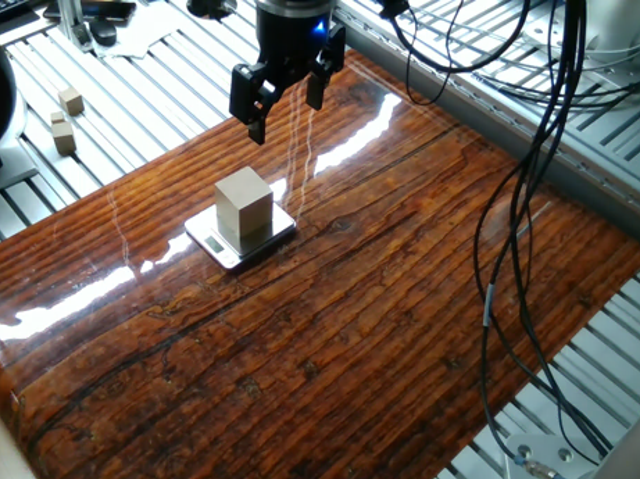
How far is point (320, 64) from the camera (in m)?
0.687
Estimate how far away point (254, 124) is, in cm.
69.3
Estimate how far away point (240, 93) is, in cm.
65.2
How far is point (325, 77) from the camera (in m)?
0.717
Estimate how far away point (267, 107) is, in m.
0.680
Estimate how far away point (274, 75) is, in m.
0.657
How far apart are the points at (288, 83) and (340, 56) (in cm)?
7.7
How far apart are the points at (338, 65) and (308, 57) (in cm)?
6.6
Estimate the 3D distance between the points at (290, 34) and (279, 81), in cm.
6.1
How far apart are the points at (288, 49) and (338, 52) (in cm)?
10.1
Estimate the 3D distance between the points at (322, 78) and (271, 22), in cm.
12.2
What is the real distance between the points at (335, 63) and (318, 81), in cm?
2.7
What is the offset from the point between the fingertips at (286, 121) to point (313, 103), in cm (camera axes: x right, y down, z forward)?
3.2, -2.4, 1.5
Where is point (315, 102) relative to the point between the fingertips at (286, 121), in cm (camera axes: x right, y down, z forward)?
3.4, -2.5, 1.0
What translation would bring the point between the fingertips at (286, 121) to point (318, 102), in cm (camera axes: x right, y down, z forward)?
3.7, -2.4, 0.6
